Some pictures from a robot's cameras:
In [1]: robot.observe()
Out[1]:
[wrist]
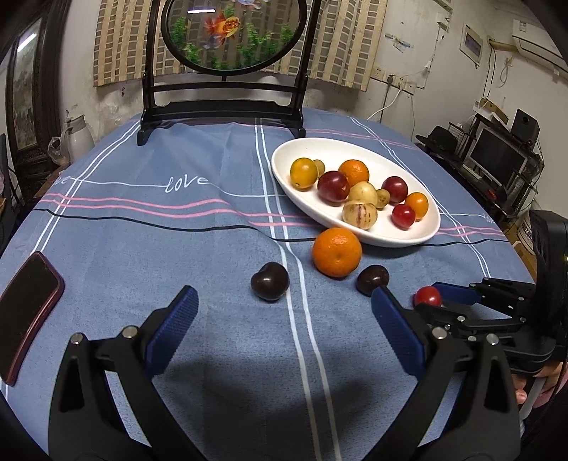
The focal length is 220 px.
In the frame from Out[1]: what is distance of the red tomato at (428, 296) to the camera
about 16.5 centimeters
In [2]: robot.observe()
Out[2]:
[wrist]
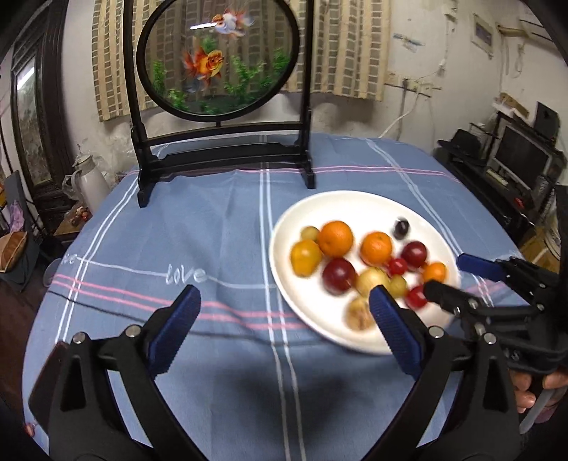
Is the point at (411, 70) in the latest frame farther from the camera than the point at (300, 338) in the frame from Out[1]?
yes
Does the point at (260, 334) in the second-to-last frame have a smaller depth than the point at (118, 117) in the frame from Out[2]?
yes
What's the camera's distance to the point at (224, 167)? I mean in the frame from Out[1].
about 29.8 centimeters
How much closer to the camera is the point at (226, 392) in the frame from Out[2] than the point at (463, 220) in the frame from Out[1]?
15.1 centimeters
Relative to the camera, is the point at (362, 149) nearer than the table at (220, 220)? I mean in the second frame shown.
no
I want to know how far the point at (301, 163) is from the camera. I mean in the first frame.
about 26.2 centimeters
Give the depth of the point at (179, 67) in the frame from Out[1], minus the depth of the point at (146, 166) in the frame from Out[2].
32.2 centimeters
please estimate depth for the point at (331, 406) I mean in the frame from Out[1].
about 10.6 centimeters
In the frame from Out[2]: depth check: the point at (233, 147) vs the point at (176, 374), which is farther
the point at (233, 147)
